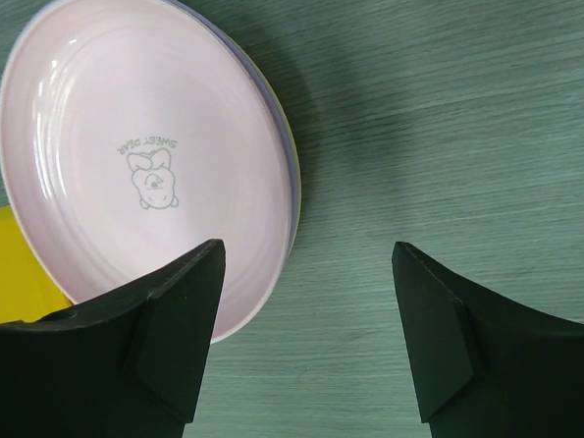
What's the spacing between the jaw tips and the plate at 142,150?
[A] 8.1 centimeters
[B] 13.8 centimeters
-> B
